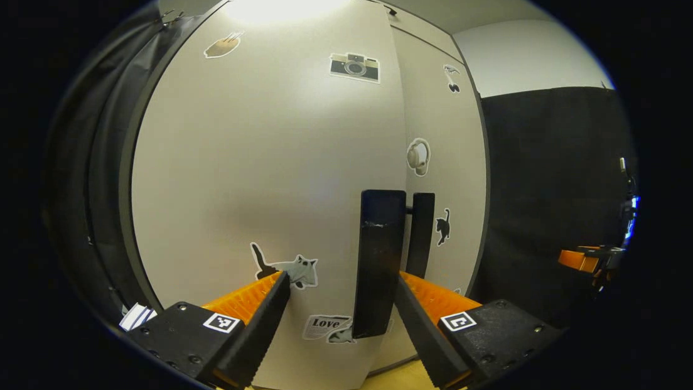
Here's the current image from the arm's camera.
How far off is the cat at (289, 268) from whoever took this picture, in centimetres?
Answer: ~12.7 centimetres
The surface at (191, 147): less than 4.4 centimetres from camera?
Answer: No
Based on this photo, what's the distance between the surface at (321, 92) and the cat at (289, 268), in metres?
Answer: ~0.147 metres
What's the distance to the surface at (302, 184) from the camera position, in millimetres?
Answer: ~130 millimetres
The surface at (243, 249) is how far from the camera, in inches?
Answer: ~4.7 inches
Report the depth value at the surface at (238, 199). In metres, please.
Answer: ~0.118 metres
